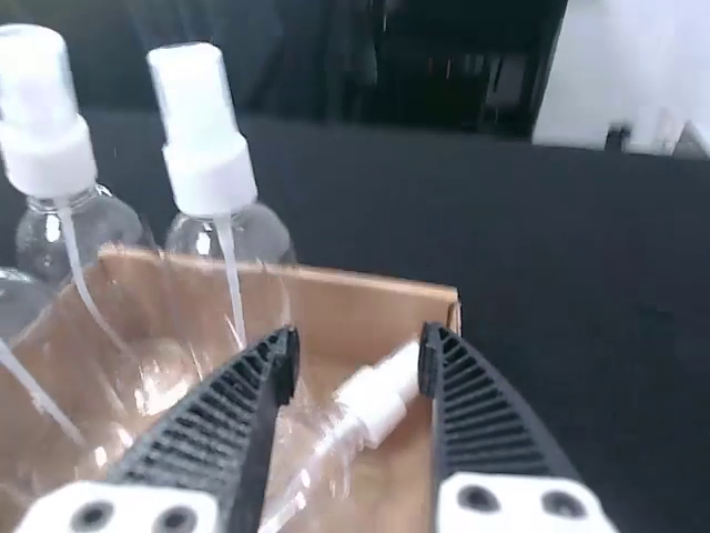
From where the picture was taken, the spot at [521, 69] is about 188.4 cm away.
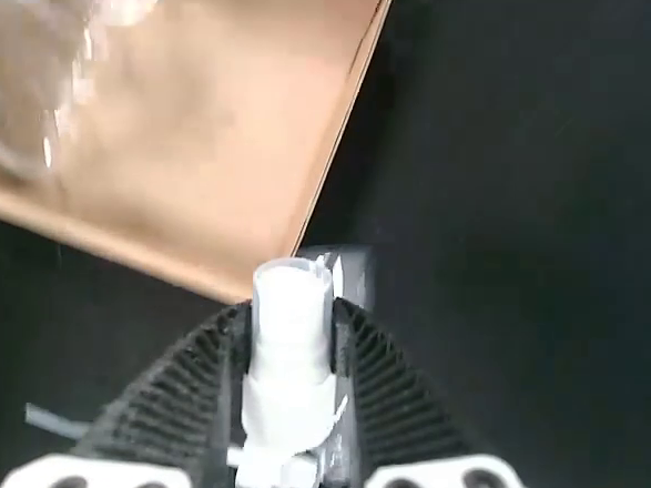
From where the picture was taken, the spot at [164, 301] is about 25.9 cm away.
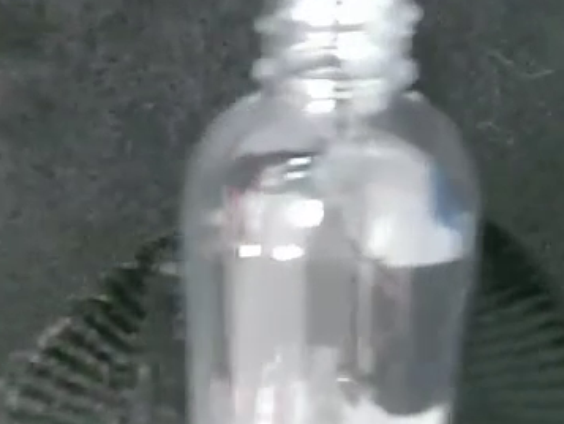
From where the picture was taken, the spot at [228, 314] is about 10.4 cm away.
